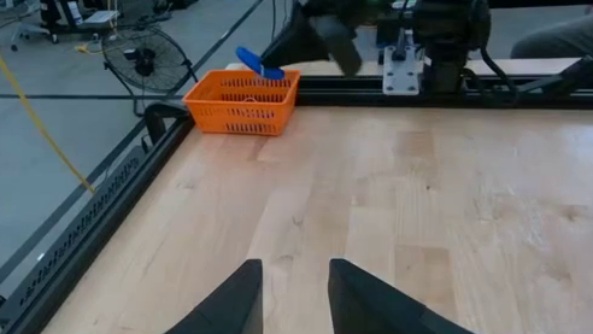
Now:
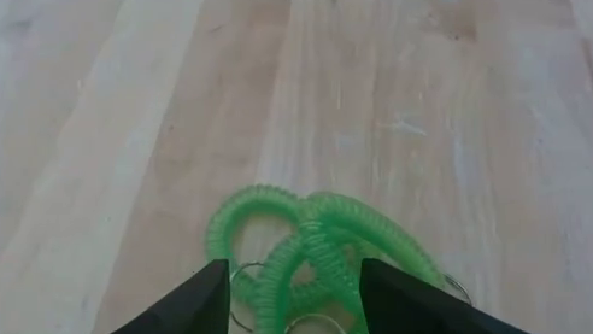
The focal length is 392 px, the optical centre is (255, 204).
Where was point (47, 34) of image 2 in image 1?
[305, 264]
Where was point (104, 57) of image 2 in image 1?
hidden
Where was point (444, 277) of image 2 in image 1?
out of view
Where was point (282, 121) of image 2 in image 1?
[468, 327]
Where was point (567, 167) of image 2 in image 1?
out of view
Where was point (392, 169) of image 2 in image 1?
out of view
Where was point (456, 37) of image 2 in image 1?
[559, 279]
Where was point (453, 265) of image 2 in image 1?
out of view
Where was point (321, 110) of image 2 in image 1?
[489, 322]
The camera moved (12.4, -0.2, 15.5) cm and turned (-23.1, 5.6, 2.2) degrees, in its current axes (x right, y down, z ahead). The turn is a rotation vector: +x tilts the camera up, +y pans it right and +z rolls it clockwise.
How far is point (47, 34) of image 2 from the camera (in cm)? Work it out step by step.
Match in image 1: (305, 264)
Lens distortion: small
Corrected for the turn = (305, 264) rotated by (23.1, -5.6, -2.2) degrees = (266, 102)
Disparity in x = 266 - 47 = 219 px
Pixels from centre = 266 - 255 = 11 px
Depth = (focal length × move right - pixels from centre × move ahead) / disparity = (392 × 12.4 - 11 × 15.5) / 219 = (4860.8 - 170.5) / 219 = 4690.3 / 219 = 21.4 cm
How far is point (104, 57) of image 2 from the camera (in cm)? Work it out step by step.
Match in image 1: hidden, so can't triangulate
Depth ≈ 20.0 cm
